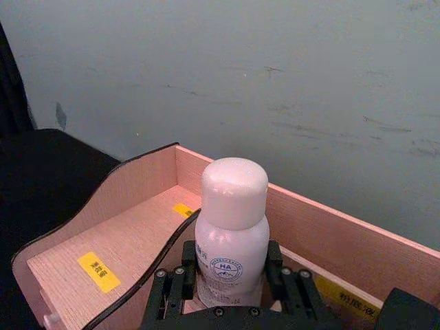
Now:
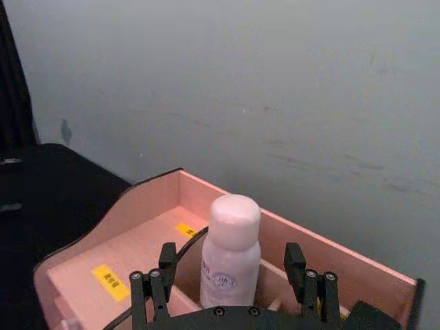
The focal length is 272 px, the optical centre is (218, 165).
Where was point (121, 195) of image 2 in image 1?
[109, 173]
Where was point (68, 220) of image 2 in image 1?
[63, 206]
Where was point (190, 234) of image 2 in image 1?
[188, 215]
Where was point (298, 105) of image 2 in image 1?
[306, 62]
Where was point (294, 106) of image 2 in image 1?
[302, 64]
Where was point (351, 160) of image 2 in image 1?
[371, 123]
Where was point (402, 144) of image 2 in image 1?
[436, 99]
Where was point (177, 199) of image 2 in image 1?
[173, 177]
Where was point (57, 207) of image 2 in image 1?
[51, 193]
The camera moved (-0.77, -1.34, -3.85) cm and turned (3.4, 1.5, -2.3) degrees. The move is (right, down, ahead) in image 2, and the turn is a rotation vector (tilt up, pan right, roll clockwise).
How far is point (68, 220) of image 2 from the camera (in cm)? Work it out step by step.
Same point in image 1: (63, 206)
Lens distortion: small
With the camera's turn undone = (63, 206) rotated by (-3.4, -1.5, 2.3) degrees = (50, 217)
Disparity in x = 50 - 68 = -18 px
Pixels from centre = 50 - 218 = -168 px
Depth = (focal length * move right - pixels from centre * move ahead) / disparity = (272 * (-0.77) - (-168) * (-3.85)) / (-18) = (-209.44 - 646.8) / (-18) = -856.24 / (-18) = 47.6 cm
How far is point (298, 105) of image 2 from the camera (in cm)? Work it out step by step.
Same point in image 1: (306, 62)
Lens distortion: small
With the camera's turn undone = (306, 62) rotated by (-3.4, -1.5, 2.3) degrees = (300, 84)
Disparity in y = 84 - 105 = -21 px
Pixels from centre = 84 - 165 = -81 px
Depth = (focal length * move down - pixels from centre * move ahead) / disparity = (272 * (-1.34) - (-81) * (-3.85)) / (-21) = (-364.48 - 311.85) / (-21) = -676.33 / (-21) = 32.2 cm
